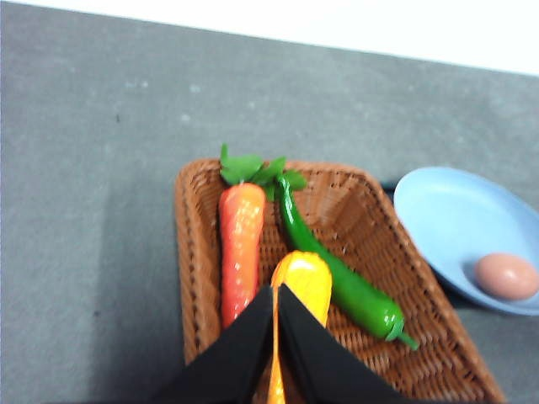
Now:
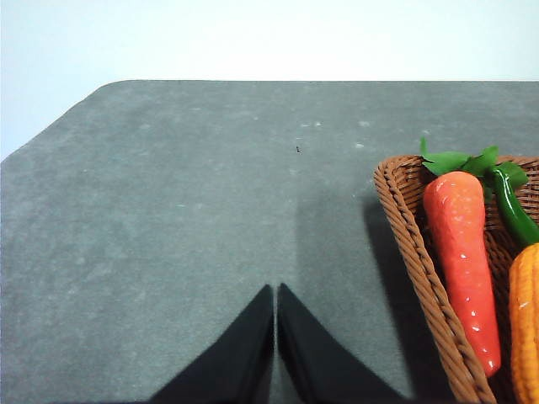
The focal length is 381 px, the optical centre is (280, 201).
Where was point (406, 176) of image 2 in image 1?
[208, 179]
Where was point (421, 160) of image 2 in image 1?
[220, 166]
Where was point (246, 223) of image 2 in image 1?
[46, 217]
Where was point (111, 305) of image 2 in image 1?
out of view
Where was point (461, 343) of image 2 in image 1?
hidden
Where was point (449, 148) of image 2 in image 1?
[268, 127]
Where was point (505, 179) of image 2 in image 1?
[287, 188]
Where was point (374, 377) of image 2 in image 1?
on the gripper
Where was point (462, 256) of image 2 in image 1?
[236, 267]
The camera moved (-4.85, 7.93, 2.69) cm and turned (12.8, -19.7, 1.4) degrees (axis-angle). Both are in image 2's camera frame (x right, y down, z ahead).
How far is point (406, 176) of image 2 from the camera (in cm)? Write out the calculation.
Same point in image 1: (208, 179)
Lens distortion: small
Without the rotation = (208, 179) rotated by (-12.8, 19.7, -1.4) degrees = (341, 266)
Disparity in y = 266 - 176 = 90 px
Pixels from centre = 266 - 201 = 65 px
Depth = (focal length * move down - pixels from centre * move ahead) / disparity = (381 * 7.93 - 65 * 2.69) / 90 = (3021.33 - 174.85) / 90 = 2846.48 / 90 = 31.6 cm
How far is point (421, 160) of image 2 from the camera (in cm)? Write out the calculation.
Same point in image 1: (220, 166)
Lens distortion: small
Without the rotation = (220, 166) rotated by (-12.8, 19.7, -1.4) degrees = (353, 252)
Disparity in y = 252 - 160 = 92 px
Pixels from centre = 252 - 201 = 51 px
Depth = (focal length * move down - pixels from centre * move ahead) / disparity = (381 * 7.93 - 51 * 2.69) / 92 = (3021.33 - 137.19) / 92 = 2884.14 / 92 = 31.3 cm
